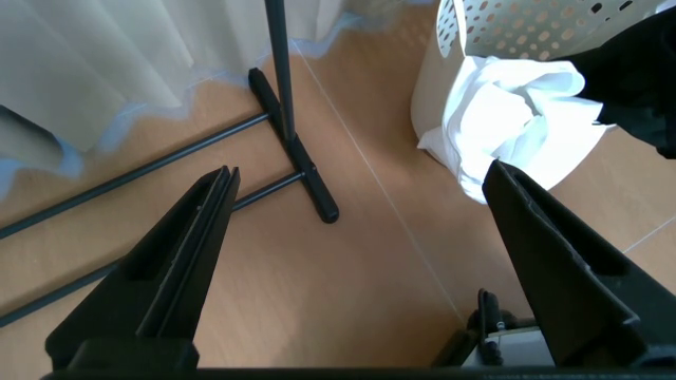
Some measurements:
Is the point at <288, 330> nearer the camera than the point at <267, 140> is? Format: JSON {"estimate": true}
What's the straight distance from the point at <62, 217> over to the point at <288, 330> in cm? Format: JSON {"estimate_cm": 52.7}
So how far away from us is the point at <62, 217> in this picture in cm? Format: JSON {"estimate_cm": 71.7}
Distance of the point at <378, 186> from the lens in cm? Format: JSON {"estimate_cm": 78.4}
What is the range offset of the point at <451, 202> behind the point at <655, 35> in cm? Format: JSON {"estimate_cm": 28.1}
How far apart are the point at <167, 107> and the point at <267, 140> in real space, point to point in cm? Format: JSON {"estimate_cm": 22.5}
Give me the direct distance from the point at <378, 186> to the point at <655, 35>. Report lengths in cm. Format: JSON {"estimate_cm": 51.3}
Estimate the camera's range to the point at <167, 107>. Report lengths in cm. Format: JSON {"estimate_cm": 75.0}
